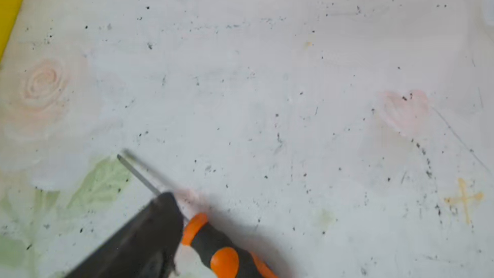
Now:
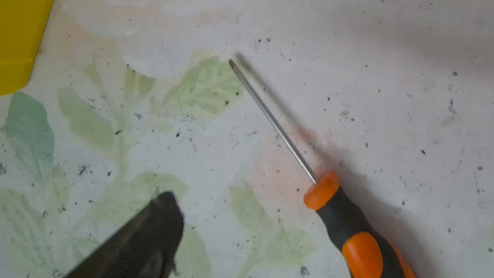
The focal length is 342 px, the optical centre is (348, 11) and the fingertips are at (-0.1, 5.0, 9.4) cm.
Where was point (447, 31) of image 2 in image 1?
[267, 88]
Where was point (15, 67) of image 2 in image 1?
out of view
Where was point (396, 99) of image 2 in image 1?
[242, 145]
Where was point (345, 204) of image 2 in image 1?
[211, 231]
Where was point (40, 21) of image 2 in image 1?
out of view
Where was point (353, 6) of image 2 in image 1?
[203, 91]
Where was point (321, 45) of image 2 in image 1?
[185, 124]
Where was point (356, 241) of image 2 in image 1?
[218, 254]
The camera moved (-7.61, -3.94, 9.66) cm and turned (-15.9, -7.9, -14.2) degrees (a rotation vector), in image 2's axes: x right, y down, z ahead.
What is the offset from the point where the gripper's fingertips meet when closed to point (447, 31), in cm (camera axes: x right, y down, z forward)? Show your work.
Match in image 1: (267, 88)
Lens distortion: small
With the camera's turn undone = (267, 88) rotated by (15.9, 7.9, 14.2) degrees = (312, -24)
Parallax in x = 312 − 447 = -135 px
Pixels from centre = 312 − 348 = -36 px
Depth = (focal length × move right − pixels from centre × move ahead) / parallax = (342 × (-7.61) − (-36) × 9.66) / (-135) = (-2602.62 − (-347.76)) / (-135) = -2254.86 / (-135) = 16.7 cm
Right of the camera = (x − centre x) × depth / focal length = (447 − 348) × 16.7 / 342 = 4.8 cm
Down from the camera = (y − centre y) × depth / focal length = (31 − 11) × 16.7 / 342 = 1.0 cm
From the fingertips = (right, down, depth) − fingertips = (4.8, 1.0, 16.7) − (-0.1, 5.0, 9.4) = (4.9, -4.0, 7.3) cm
If I closed now, would that point be between the fingertips? no
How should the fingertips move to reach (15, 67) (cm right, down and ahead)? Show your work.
Match in image 1: out of view, so can't triangulate
Estimated depth ≈ 19.0 cm
Right of the camera ≈ -18.5 cm
Down from the camera ≈ 2.9 cm
From the fingertips = (right, down, depth) − fingertips = (-18.5, 2.9, 19.0) − (-0.1, 5.0, 9.4) = (-18.4, -2.1, 9.6) cm
If I closed now, would that point be between the fingertips? no
